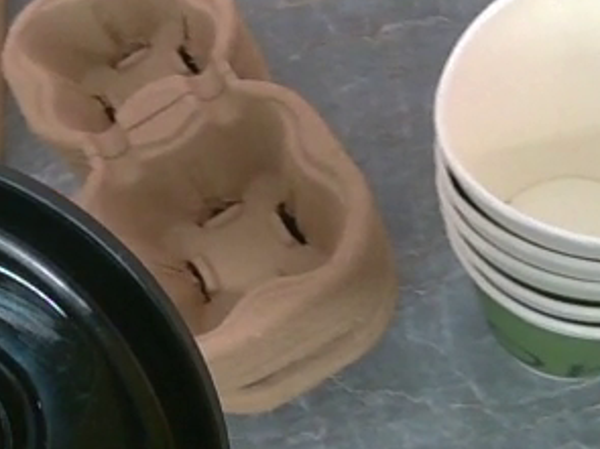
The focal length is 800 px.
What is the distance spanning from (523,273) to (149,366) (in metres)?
0.163

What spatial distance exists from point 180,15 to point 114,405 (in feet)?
0.991

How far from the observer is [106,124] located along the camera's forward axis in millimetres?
367

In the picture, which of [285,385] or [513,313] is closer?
[513,313]

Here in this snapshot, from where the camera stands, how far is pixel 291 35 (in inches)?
18.19

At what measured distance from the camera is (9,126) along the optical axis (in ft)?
1.567

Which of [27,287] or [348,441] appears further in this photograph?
[348,441]

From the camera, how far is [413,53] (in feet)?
1.442

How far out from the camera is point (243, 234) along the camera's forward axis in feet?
1.098

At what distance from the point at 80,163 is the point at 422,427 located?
0.613 ft

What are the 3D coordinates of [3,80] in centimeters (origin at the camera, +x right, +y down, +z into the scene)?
(-19.2, -9.3, 49.0)

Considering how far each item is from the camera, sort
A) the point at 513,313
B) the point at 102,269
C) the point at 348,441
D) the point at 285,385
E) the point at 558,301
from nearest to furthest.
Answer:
the point at 102,269, the point at 558,301, the point at 513,313, the point at 285,385, the point at 348,441

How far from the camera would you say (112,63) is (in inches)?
15.34

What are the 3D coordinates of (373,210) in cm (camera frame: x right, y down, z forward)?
(2.5, -0.5, 28.4)

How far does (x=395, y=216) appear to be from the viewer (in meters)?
0.401

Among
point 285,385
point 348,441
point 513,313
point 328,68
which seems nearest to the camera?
point 513,313

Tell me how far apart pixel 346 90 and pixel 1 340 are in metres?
0.352

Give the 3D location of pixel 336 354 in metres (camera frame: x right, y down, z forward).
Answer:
(0.013, 0.050, 0.312)

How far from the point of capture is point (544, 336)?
0.916 ft

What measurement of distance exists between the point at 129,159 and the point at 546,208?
15.9cm

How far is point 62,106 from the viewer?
0.346 m

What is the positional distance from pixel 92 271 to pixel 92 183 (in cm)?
23.4

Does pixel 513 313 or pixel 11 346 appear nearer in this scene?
pixel 11 346
